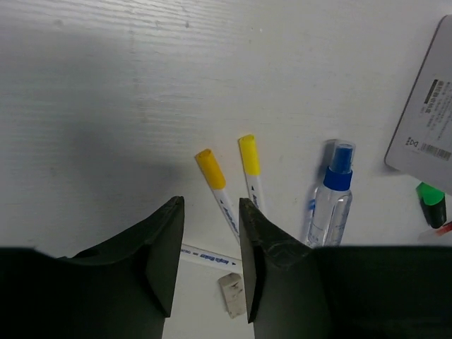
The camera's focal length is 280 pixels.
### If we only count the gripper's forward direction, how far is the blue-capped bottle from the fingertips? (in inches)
2.4 inches.

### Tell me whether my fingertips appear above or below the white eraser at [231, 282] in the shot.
Above.

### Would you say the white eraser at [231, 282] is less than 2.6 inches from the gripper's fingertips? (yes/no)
No.

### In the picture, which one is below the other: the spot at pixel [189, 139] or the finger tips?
The finger tips.

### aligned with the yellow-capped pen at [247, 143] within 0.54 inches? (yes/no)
No.

